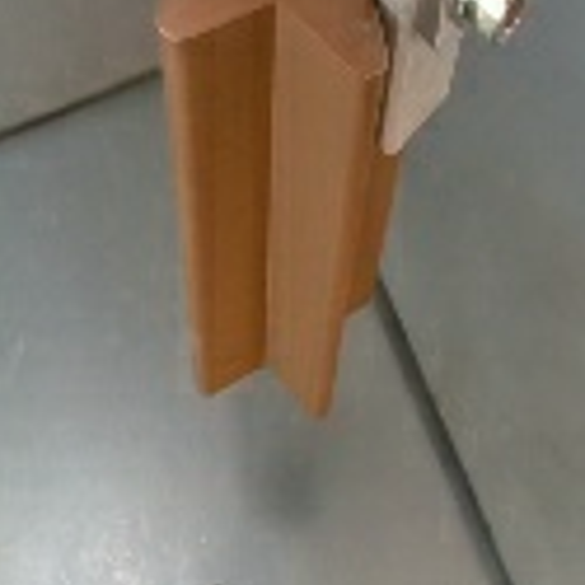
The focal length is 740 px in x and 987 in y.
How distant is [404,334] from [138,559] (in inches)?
5.91

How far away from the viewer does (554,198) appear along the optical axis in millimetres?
324

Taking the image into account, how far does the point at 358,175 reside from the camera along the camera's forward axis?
0.137 m

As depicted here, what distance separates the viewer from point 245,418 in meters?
0.355

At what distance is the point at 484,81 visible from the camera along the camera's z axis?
342 millimetres

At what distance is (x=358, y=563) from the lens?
0.341 meters

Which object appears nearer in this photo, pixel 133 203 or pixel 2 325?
pixel 2 325

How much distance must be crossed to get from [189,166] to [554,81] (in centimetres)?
23.3

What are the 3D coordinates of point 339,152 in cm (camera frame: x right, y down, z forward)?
(0.9, -2.0, 13.4)

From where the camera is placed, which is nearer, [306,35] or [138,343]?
[306,35]

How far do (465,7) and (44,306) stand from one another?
11.50 inches

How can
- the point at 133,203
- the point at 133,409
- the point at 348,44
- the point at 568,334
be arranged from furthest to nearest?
the point at 133,203, the point at 133,409, the point at 568,334, the point at 348,44

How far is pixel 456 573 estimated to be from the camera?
0.345 meters

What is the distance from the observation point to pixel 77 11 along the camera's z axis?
0.372 m

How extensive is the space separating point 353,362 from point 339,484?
0.045 meters

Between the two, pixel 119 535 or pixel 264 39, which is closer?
pixel 264 39

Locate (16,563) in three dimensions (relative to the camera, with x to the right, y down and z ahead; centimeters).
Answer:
(-12.0, 8.7, 32.6)

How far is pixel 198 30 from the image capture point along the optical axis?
12.0 centimetres

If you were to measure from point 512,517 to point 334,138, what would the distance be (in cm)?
24.0

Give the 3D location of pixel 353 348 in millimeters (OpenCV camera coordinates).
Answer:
(30, 20, 371)

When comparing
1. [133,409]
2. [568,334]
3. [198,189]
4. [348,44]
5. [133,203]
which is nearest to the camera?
[348,44]

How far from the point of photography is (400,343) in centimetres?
37.4

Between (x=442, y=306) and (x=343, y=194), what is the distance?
0.221 m
